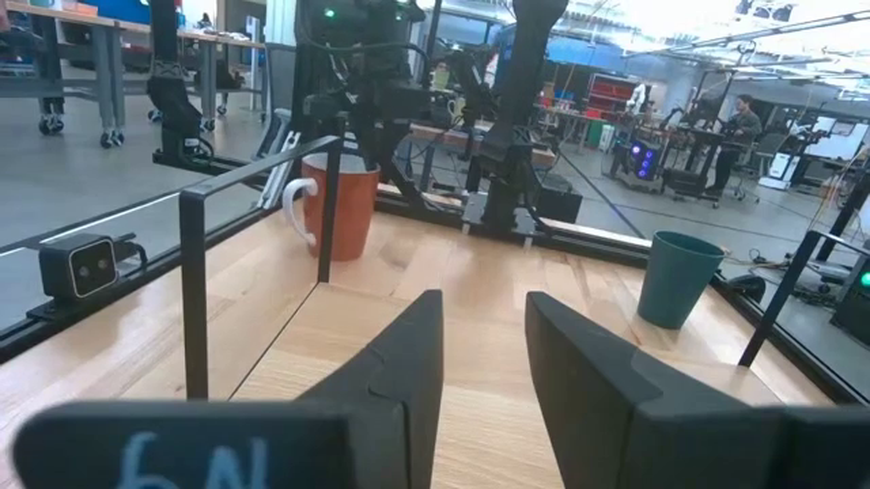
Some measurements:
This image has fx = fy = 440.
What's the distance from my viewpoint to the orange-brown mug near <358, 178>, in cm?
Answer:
51.1 centimeters
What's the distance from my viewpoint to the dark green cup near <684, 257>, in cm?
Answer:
50.6 centimeters
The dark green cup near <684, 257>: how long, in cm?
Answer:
11.9 centimeters
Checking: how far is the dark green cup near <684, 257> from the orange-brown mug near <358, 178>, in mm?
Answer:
387 millimeters
